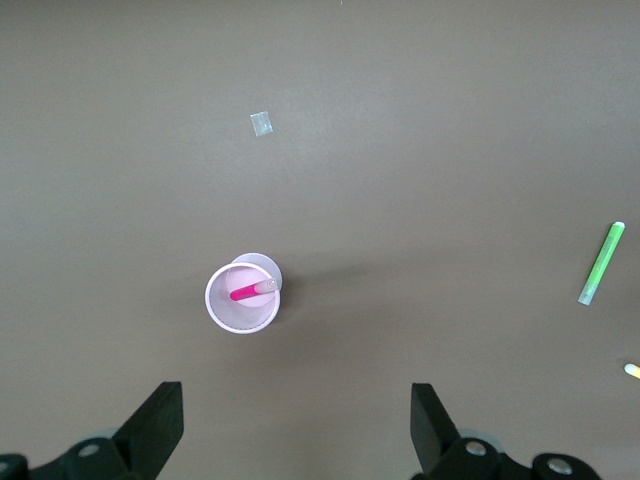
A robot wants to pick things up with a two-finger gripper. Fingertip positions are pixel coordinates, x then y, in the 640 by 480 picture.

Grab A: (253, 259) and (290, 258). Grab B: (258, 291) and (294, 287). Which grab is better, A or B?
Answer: B

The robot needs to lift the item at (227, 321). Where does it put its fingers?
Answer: [[250, 301], [261, 337]]

